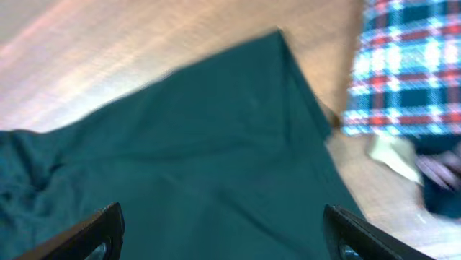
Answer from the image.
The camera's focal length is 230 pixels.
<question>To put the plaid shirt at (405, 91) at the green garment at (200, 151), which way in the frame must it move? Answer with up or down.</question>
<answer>Down</answer>
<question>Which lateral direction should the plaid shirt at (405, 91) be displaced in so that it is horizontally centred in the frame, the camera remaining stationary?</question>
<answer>Left</answer>
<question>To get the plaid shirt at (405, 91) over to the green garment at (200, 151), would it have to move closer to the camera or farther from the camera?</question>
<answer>Farther</answer>
